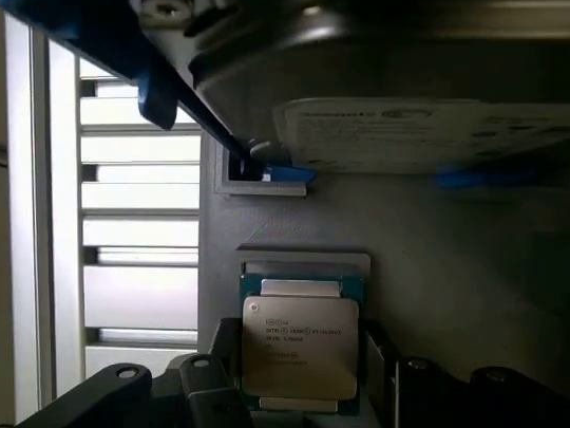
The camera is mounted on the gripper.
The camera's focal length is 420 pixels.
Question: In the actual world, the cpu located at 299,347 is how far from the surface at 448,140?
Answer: 8.5 centimeters

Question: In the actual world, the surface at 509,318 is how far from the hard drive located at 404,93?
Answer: 16.1 centimeters

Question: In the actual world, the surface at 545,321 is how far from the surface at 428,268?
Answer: 5.5 centimeters

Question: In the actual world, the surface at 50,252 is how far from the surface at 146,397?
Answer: 13.7 centimeters

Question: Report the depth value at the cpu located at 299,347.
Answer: 14.3 centimeters

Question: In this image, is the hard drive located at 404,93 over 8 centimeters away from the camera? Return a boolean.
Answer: False

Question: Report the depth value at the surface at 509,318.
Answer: 18.4 centimeters

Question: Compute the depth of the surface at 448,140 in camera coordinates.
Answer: 9.5 centimeters

